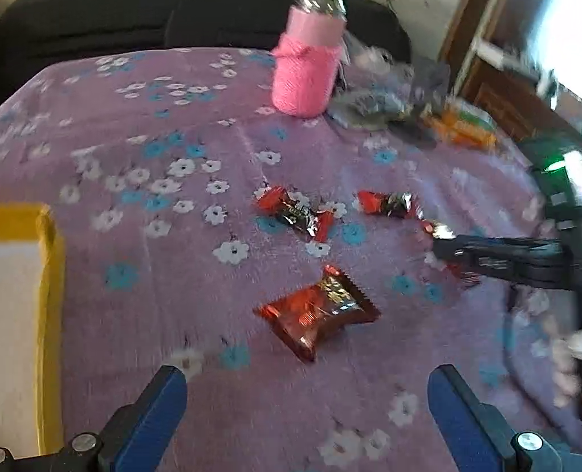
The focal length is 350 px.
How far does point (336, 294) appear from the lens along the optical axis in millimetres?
221

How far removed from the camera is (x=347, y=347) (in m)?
0.223

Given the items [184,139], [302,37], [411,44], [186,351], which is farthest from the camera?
[411,44]

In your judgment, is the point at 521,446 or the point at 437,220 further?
the point at 437,220

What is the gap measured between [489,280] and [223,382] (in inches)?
10.29

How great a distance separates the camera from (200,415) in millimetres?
173

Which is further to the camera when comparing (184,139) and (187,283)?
(184,139)

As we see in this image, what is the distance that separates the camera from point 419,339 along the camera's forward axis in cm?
23.8

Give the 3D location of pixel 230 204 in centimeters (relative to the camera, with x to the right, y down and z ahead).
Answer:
(-5.2, -2.7, 29.9)

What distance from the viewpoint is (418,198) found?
36.3 centimetres

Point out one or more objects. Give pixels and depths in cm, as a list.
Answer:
- yellow box [49,299]: 16.5 cm

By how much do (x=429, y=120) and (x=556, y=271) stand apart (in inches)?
16.03

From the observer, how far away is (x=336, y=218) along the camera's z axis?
1.028ft

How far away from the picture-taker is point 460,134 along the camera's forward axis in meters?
0.490

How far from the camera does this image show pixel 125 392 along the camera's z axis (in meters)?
0.172

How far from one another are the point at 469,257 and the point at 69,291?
0.929ft

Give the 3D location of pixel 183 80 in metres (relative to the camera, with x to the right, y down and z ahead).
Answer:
(-0.165, -0.241, 0.486)

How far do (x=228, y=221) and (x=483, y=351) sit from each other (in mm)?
233
